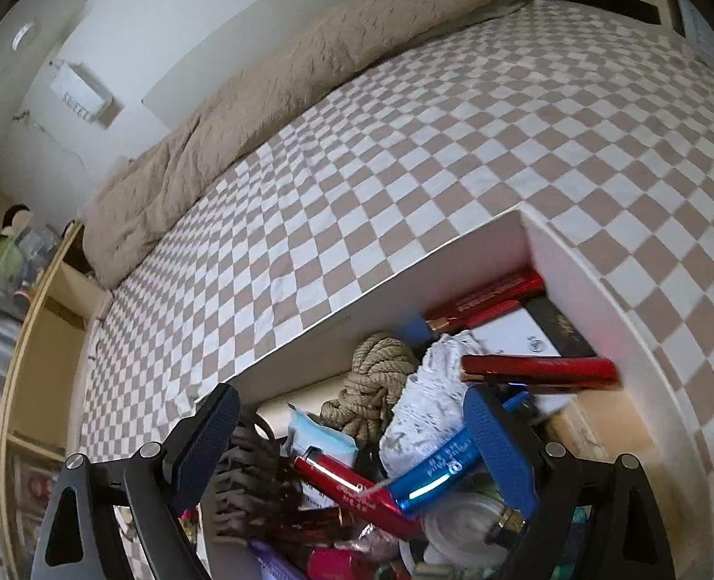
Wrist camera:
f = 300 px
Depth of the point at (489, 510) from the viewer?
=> 9.7 centimeters
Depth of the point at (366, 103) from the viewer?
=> 55.6 centimeters
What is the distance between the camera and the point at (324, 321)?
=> 17.2 centimeters
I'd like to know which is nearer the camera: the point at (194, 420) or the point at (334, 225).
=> the point at (194, 420)
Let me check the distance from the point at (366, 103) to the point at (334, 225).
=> 35.4 centimeters
